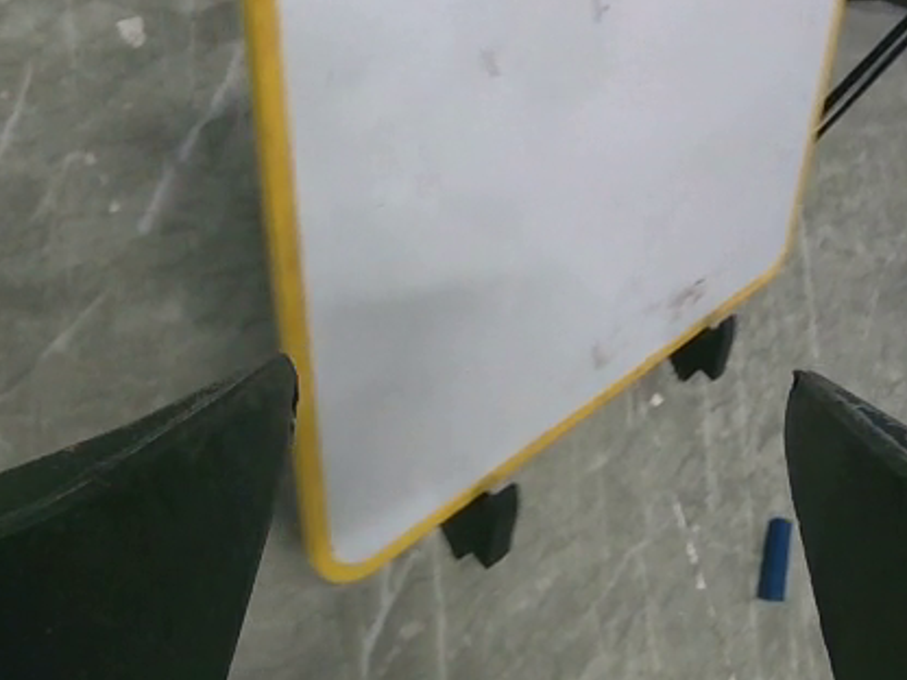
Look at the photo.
What is the separation between the fingertips and the whiteboard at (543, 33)? Tell me briefly.
=> Looks like 0.121 m.
